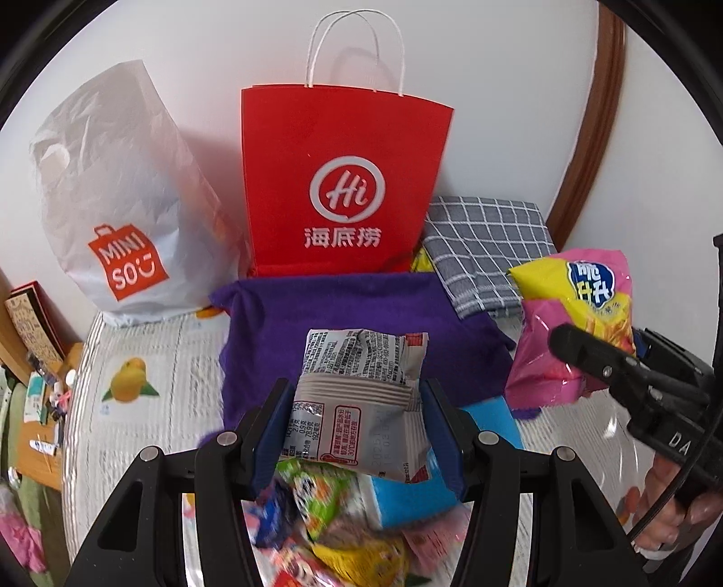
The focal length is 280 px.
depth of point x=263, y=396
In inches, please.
10.7 in.

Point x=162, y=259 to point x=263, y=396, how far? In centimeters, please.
It's about 18.8 cm.

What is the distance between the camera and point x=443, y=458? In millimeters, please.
Its depth is about 82 mm.

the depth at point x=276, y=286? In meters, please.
Point x=276, y=286 sits about 0.349 m away.

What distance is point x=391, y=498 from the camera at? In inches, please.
Roughly 6.9 in from the viewpoint.

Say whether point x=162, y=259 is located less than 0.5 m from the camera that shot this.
Yep.

